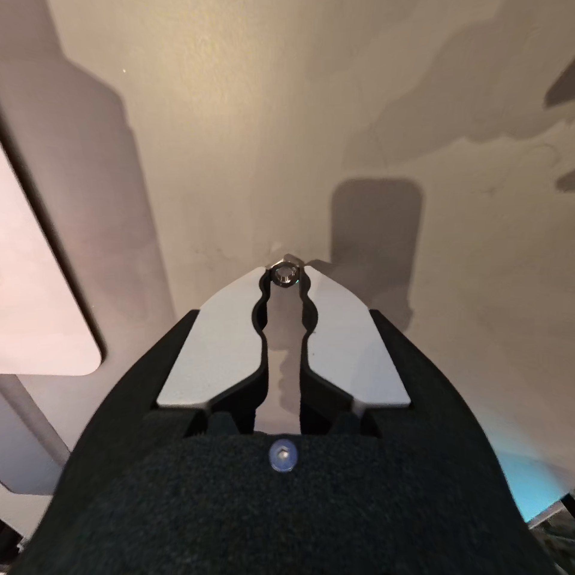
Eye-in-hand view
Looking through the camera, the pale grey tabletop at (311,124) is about 115 millimetres away.
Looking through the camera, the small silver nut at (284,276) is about 142 millimetres away.
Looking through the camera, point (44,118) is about 116 millimetres away.
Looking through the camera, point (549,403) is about 209 millimetres away.
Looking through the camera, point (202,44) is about 102 millimetres away.
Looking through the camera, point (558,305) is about 160 millimetres away.
